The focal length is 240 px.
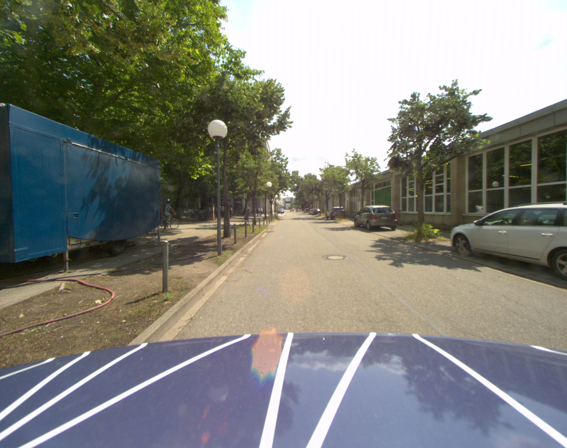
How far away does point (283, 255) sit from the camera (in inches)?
329

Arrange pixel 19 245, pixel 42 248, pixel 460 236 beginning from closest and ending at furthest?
1. pixel 19 245
2. pixel 42 248
3. pixel 460 236

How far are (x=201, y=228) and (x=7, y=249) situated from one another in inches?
528

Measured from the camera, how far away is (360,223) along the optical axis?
56.7ft

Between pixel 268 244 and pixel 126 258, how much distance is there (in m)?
5.54

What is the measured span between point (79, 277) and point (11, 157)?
101 inches

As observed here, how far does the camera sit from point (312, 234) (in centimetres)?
1506

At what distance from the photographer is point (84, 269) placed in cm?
605

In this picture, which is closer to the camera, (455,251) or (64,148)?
(64,148)

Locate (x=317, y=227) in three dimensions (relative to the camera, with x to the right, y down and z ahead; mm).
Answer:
(2875, 261, 20187)

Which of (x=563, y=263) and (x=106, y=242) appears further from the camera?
(x=106, y=242)

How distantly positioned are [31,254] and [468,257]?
32.6 ft

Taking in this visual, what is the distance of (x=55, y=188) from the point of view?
4811 mm

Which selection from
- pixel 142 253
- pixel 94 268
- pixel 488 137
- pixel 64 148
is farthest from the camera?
pixel 488 137

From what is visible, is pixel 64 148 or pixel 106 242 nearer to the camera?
pixel 64 148

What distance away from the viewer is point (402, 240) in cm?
1156

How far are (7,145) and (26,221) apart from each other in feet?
4.11

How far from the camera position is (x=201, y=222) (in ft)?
78.6

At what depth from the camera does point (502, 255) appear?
18.7 ft

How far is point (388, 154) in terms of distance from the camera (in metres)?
12.3

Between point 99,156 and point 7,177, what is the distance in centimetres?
207

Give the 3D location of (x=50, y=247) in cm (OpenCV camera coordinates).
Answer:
(-437, 44, 477)

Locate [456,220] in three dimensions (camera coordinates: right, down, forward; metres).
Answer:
(9.24, -0.21, 12.66)
